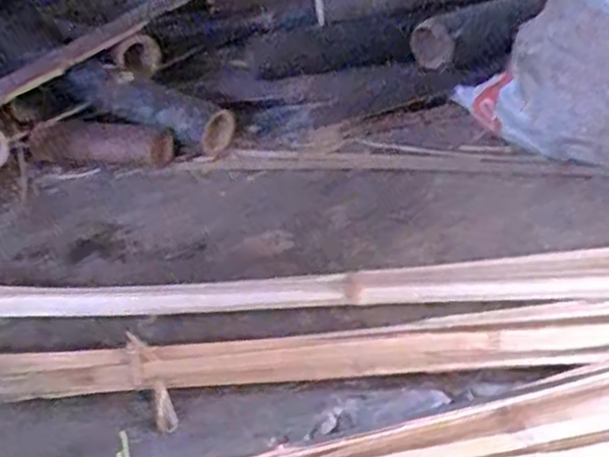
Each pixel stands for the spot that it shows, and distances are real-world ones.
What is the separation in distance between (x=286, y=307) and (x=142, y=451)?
0.22m

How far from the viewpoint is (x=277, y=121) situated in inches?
45.91

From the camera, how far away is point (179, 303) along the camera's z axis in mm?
841

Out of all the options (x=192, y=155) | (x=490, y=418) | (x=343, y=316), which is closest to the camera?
(x=490, y=418)

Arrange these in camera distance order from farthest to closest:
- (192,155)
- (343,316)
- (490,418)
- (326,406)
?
(192,155) → (343,316) → (326,406) → (490,418)

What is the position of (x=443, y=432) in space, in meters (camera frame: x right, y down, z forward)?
(0.122, 0.179, 0.636)

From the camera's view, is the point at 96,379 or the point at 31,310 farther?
the point at 31,310

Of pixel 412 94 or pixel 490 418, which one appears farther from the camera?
pixel 412 94

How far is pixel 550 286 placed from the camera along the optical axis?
0.78 meters

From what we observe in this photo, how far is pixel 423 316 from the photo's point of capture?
777 millimetres

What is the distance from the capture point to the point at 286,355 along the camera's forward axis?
0.76 meters

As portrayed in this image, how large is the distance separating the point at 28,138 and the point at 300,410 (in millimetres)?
658

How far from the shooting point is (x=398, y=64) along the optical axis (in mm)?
1117

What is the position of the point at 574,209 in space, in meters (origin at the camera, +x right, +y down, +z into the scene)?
(0.342, -0.024, 0.921)

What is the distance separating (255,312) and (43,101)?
1.950ft

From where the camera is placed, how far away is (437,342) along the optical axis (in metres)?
0.73

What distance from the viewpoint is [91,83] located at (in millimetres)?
1170

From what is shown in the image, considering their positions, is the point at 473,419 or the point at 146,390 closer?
the point at 473,419

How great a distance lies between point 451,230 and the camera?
90.9 centimetres

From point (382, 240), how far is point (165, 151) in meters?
0.38

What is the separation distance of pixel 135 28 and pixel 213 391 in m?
0.62

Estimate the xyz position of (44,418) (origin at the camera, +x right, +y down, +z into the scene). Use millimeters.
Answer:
(-270, 197, 754)

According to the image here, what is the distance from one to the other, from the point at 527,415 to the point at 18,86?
0.84m
